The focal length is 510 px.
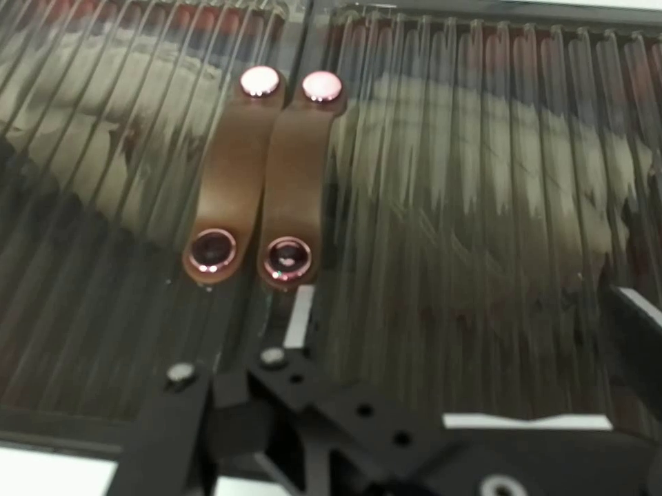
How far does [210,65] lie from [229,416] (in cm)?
18.0

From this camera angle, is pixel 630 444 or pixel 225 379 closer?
pixel 630 444

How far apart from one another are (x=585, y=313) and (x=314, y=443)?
12.7 centimetres

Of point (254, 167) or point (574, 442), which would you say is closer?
point (574, 442)

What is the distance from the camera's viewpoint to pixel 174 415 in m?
0.097

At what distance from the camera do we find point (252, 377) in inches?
4.53

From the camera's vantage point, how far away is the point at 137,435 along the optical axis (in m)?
0.093

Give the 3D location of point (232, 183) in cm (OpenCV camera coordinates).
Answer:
(-3.3, -2.2, 17.5)

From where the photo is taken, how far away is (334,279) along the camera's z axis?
18.8cm

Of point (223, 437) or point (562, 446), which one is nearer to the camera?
point (562, 446)

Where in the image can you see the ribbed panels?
(473, 227)

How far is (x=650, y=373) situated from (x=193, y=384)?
0.115 metres

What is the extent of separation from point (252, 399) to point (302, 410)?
17 millimetres

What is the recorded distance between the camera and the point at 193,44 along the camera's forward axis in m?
0.248

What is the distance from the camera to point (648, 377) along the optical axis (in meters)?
0.129

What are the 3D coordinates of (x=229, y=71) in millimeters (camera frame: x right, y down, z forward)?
(-46, -81, 236)

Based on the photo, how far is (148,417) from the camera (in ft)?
0.319

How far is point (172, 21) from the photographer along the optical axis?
0.847ft
